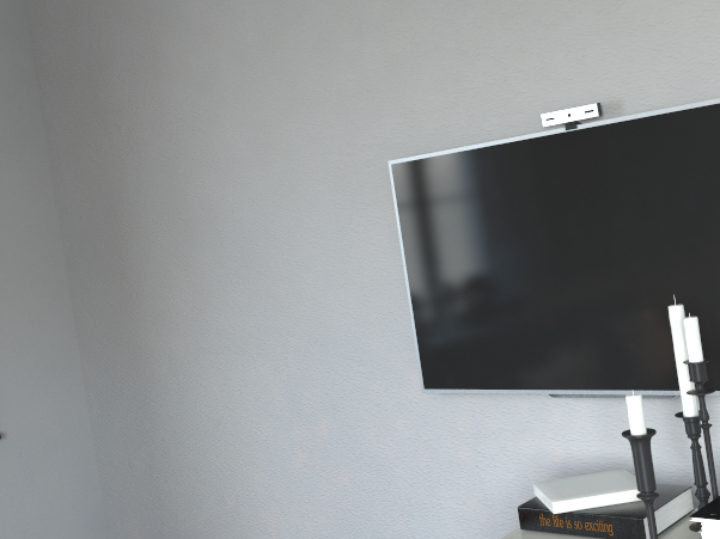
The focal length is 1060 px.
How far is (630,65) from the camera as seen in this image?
2327mm

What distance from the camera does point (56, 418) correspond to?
12.3 feet

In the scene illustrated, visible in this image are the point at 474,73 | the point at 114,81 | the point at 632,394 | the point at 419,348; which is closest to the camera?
the point at 632,394

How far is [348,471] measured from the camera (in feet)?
9.97

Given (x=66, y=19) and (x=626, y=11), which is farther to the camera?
(x=66, y=19)

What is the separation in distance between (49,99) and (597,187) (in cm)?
217

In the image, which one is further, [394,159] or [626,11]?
[394,159]

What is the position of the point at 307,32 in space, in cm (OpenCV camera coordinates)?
(-14, -65, 291)

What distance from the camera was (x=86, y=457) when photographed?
3825mm

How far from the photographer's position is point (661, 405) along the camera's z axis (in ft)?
7.86

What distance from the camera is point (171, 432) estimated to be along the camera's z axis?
139 inches

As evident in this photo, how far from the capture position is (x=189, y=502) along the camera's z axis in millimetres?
3530

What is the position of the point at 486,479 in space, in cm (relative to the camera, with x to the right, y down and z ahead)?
(32, 53, 273)

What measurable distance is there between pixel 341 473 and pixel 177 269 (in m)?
0.87

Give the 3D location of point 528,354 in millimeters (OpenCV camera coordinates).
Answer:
(396, 201, 2552)

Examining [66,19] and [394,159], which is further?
[66,19]

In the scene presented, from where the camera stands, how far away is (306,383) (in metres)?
3.10

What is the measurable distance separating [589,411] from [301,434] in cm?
95

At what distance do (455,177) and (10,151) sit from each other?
1.82 meters

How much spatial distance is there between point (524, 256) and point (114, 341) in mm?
1727

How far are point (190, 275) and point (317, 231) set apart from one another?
58 centimetres

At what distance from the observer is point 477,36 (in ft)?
8.40

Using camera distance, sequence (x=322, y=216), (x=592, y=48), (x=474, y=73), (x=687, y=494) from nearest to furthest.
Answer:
1. (x=687, y=494)
2. (x=592, y=48)
3. (x=474, y=73)
4. (x=322, y=216)
